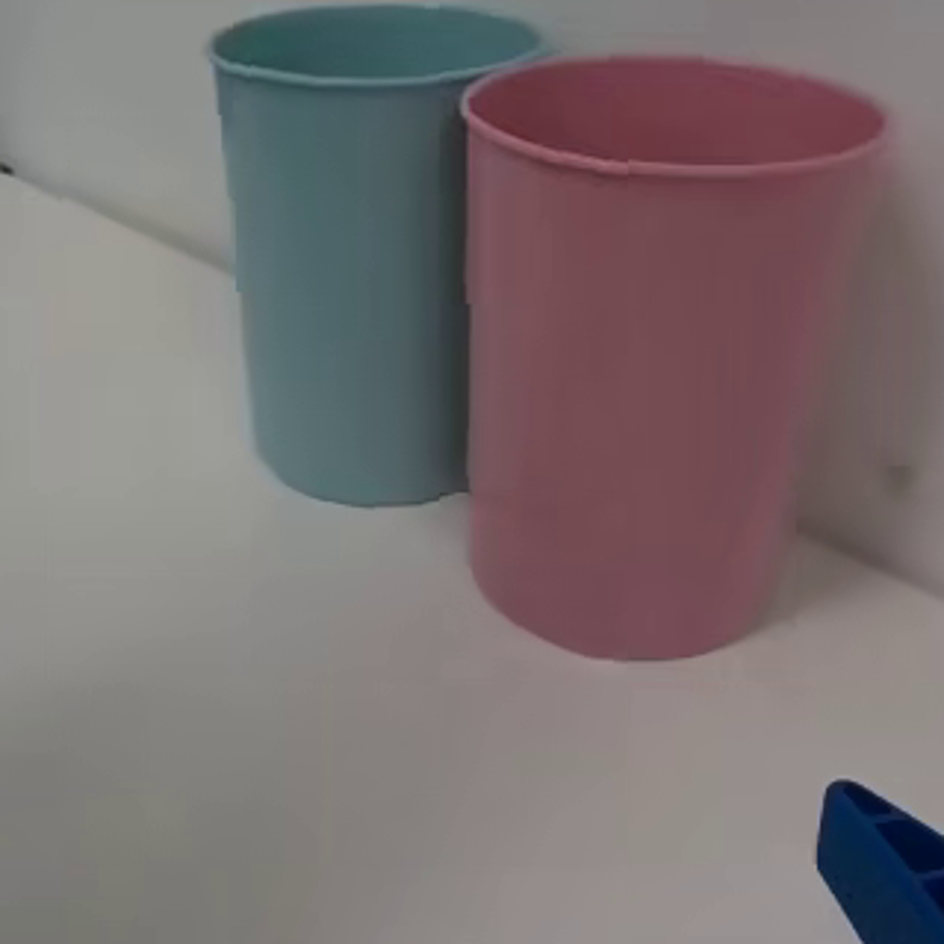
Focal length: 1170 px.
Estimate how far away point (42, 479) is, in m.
0.640
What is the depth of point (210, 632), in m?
0.531
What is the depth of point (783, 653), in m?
0.512
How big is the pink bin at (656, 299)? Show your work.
True size ~ 26.3 cm
Opposite edges: (675, 60), (675, 656)
Size in the image = 656 - 60 = 596 px
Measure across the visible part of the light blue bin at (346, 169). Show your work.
True size ~ 26.4 cm
Opposite edges: (376, 7), (376, 502)
Size in the image = 502 - 7 = 495 px
